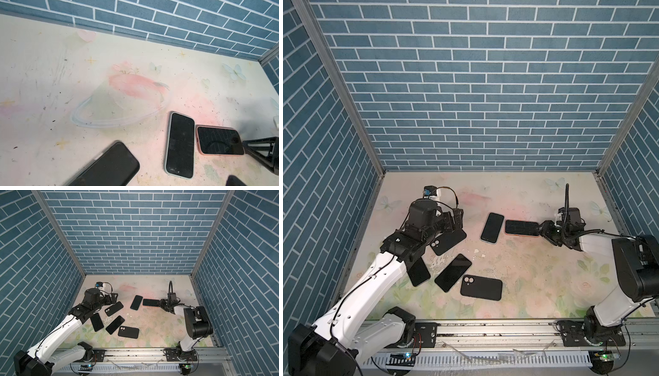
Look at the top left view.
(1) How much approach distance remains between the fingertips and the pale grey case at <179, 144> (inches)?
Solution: 8.3 in
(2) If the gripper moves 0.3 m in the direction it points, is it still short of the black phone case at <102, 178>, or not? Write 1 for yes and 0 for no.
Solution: 0
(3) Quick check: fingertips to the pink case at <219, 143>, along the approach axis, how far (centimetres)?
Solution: 24.3 cm
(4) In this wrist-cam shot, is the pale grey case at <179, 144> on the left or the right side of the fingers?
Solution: right
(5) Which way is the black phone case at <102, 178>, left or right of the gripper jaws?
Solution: left
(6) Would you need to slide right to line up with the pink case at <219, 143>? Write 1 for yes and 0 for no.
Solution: 1
